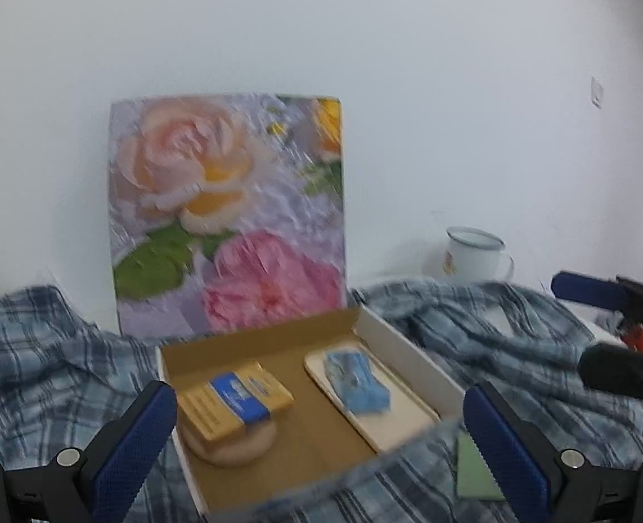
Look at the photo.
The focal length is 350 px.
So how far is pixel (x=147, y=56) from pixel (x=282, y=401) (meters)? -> Around 0.437 meters, point to point.
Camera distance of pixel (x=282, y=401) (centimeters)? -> It's 26.8 centimeters away.
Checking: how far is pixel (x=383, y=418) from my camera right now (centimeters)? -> 29.5 centimeters from the camera.
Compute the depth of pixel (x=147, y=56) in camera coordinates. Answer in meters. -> Maybe 0.349 meters.
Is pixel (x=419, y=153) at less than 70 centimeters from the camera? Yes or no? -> yes
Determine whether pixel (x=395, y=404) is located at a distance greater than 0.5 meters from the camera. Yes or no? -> no
